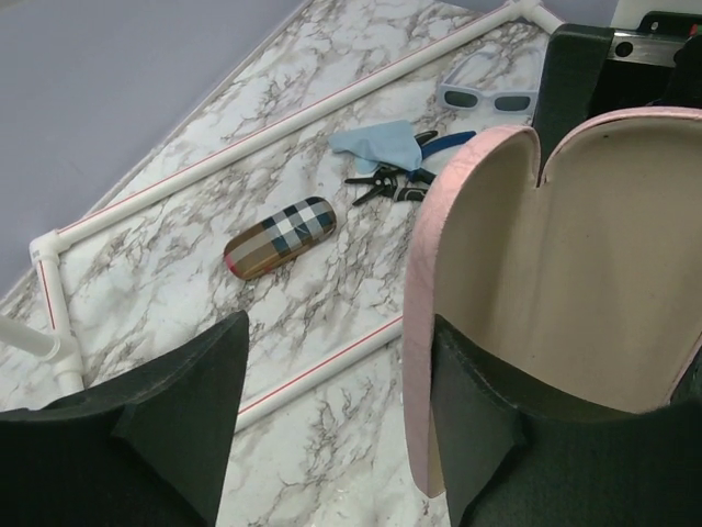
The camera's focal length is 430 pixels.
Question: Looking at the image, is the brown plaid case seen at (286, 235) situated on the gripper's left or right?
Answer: left

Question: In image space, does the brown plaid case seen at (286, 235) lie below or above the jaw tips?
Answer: above

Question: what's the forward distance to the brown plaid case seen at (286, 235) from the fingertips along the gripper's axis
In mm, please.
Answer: 315 mm

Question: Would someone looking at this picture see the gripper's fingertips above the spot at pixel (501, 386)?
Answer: yes

